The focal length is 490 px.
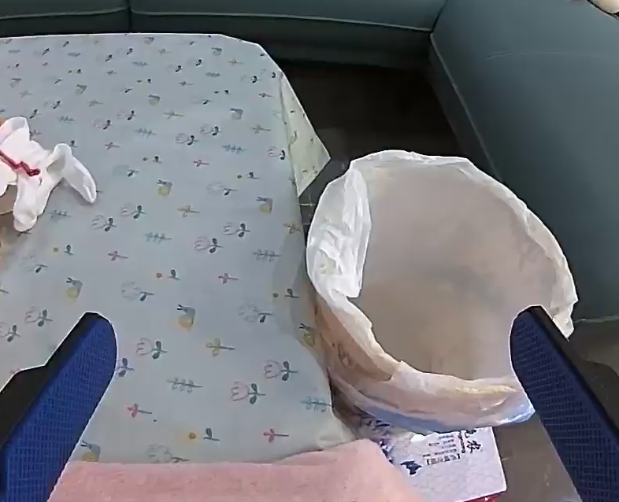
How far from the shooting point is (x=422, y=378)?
0.340 meters

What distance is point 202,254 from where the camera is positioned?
409 millimetres

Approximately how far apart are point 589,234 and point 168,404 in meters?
0.569

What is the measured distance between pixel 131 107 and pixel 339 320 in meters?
0.335

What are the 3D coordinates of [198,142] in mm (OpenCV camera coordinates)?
(-115, -111, 487)

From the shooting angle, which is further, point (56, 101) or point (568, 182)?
point (568, 182)

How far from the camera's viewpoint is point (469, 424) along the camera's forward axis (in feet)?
1.202

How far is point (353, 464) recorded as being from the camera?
11.36 inches

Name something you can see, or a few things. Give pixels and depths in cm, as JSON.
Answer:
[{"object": "white bag", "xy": [439, 275], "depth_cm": 57.9}]

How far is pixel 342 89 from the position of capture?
4.278ft

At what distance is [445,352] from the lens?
1.906ft

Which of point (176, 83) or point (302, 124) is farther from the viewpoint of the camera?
point (302, 124)

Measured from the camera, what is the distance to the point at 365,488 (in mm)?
264

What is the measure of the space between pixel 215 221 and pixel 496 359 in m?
0.322

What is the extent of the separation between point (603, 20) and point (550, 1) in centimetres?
18.5

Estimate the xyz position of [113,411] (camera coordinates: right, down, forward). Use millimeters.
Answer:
(-138, 118, 316)

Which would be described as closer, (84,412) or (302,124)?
(84,412)

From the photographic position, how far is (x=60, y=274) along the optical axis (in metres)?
0.371
